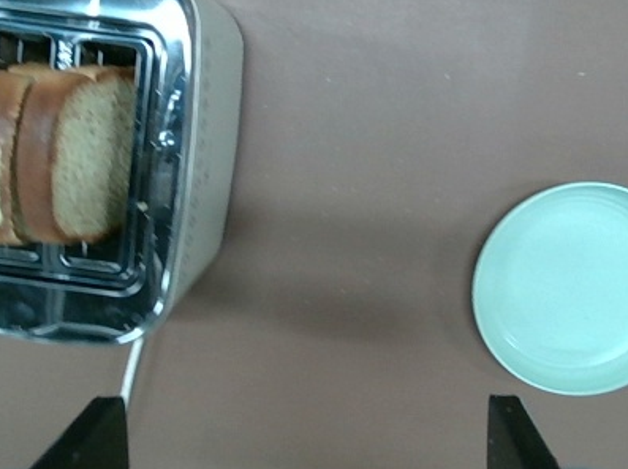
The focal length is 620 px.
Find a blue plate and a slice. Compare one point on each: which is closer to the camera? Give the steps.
Blue plate: at (584, 277), depth ≈ 56.3 cm
Slice: at (75, 139), depth ≈ 34.1 cm
Depths: 34.1 < 56.3
Closer: slice
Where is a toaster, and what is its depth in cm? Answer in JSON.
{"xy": [64, 3], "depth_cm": 35.6}
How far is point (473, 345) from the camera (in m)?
0.58
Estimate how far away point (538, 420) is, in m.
0.59
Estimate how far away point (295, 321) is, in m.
0.57
